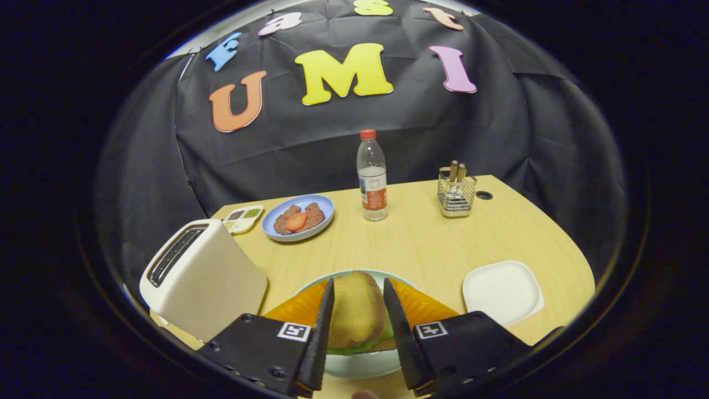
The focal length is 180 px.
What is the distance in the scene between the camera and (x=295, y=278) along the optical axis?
0.290 metres

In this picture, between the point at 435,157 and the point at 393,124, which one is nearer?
the point at 393,124

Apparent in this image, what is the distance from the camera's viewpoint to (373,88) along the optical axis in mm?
554

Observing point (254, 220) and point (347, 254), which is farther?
point (254, 220)

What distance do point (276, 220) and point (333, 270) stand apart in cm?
26.8

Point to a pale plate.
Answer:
[360,366]

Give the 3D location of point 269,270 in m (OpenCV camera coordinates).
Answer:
(-0.187, 0.160, 0.310)

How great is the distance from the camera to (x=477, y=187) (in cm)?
51.1

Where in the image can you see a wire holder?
[455, 193]

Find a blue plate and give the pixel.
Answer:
(327, 213)

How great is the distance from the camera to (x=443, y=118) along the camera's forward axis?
1.960 ft

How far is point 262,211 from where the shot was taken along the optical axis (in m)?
0.560

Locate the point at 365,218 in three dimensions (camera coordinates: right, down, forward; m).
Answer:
(0.014, 0.043, 0.459)

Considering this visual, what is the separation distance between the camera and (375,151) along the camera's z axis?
360mm

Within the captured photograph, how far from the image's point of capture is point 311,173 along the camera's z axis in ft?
2.350

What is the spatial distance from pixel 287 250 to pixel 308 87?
0.683 metres

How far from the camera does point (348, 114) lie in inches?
24.06

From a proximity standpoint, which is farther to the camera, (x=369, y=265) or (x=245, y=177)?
(x=245, y=177)

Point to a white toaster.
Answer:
(201, 277)

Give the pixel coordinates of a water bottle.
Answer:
(372,178)

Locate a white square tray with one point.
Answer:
[502,290]

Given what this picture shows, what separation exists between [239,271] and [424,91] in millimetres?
839

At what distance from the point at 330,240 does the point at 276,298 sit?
195 millimetres
